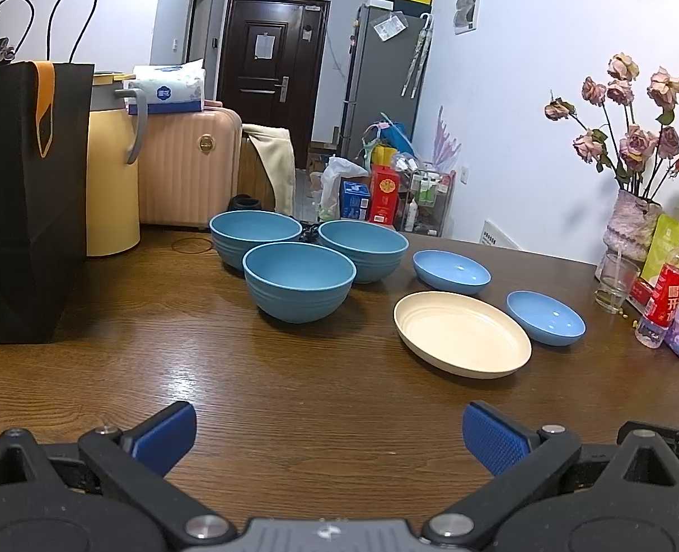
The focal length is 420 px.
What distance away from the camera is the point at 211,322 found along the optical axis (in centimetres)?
53.3

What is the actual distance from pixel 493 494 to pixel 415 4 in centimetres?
373.5

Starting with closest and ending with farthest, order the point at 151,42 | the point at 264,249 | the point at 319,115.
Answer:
the point at 264,249
the point at 151,42
the point at 319,115

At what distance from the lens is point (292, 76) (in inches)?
186.31

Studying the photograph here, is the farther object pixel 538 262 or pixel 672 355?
pixel 538 262

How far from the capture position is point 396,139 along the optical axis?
2.880 meters

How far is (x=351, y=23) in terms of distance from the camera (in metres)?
4.505

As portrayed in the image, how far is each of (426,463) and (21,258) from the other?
0.488m

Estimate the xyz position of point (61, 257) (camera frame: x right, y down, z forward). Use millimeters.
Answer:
(-385, -32, 488)

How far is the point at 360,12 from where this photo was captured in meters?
2.963

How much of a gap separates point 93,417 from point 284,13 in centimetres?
529.4

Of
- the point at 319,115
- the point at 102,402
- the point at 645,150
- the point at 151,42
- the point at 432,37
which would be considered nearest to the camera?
the point at 102,402

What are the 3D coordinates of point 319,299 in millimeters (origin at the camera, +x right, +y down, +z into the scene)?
(-24, 28, 512)

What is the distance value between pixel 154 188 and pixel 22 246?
415mm

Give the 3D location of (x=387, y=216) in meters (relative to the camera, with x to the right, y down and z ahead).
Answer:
(0.268, -0.333, 2.311)

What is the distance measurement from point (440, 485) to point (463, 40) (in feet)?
8.790

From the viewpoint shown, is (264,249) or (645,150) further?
(645,150)

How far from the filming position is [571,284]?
87.3 cm

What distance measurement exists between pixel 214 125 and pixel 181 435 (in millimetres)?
714

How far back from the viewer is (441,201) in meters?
2.430

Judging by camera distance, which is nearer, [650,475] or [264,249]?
[650,475]

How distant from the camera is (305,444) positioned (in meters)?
0.371

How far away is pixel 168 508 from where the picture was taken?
60mm
